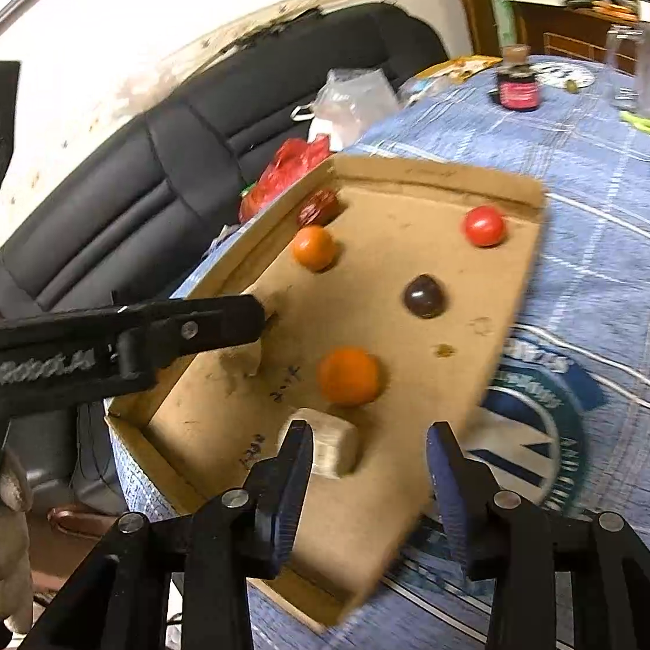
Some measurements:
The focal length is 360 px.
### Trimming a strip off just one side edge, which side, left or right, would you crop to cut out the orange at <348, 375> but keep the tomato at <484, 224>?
Left.

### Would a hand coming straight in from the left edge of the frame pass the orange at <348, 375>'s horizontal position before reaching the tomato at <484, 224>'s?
Yes.

